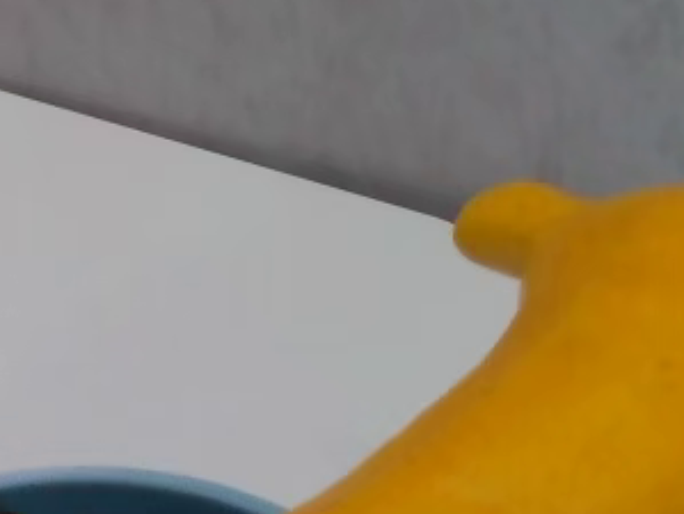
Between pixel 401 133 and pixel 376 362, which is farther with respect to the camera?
pixel 401 133

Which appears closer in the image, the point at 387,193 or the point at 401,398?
the point at 401,398

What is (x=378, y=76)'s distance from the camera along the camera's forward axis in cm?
62.2

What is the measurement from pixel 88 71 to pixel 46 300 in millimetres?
198

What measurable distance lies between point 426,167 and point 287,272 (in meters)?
0.09

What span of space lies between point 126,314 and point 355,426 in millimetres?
118

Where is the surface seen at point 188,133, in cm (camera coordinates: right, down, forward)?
(-7.9, -6.4, 70.7)

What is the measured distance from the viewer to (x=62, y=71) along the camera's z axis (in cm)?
74.0

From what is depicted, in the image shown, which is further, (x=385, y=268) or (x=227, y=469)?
(x=385, y=268)

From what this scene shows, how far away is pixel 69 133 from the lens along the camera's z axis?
0.70 meters

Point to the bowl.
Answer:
(136,496)

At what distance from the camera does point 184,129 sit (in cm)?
70.8

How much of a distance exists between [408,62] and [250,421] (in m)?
0.19

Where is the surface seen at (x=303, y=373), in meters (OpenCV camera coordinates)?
(-0.015, 0.044, 0.523)

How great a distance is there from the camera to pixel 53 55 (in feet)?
2.42

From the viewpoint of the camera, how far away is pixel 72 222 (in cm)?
62.4

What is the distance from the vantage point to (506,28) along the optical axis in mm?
573

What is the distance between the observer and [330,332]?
54.6 centimetres
